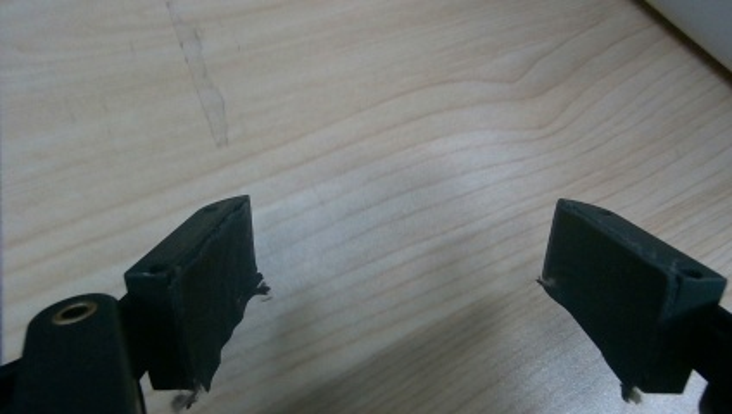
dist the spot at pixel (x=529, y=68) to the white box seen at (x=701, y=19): 0.073 meters.
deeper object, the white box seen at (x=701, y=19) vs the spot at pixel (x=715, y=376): The white box seen at (x=701, y=19).
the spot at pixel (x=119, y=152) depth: 0.144 meters.
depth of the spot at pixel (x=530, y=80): 0.157 meters.
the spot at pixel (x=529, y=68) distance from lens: 0.160 meters.
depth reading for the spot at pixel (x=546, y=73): 0.159 meters.
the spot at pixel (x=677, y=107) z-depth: 0.150 meters.
